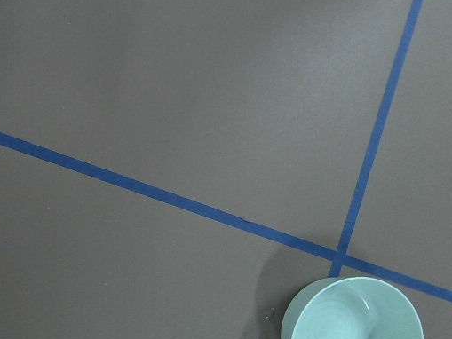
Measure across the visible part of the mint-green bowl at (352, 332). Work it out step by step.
Real span ≈ 11.6 cm
Opposite edges: (281, 331), (422, 331)
Apparent span = 422 - 281 = 141 px
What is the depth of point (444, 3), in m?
0.397
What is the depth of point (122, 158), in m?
0.357
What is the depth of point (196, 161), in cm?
36.6
